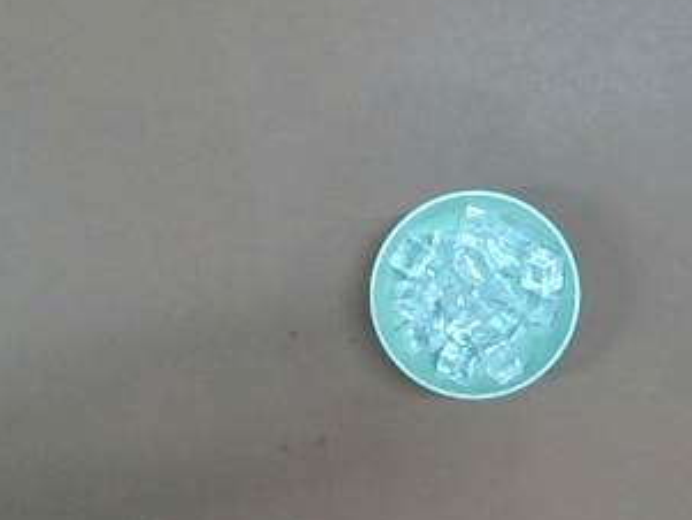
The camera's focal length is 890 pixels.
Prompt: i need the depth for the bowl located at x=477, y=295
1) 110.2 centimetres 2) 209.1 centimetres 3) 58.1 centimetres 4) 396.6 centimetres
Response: 3) 58.1 centimetres

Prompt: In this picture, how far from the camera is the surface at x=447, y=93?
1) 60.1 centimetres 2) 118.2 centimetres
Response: 1) 60.1 centimetres

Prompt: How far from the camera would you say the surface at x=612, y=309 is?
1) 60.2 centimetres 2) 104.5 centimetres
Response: 1) 60.2 centimetres

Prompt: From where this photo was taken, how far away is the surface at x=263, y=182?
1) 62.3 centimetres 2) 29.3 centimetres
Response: 1) 62.3 centimetres

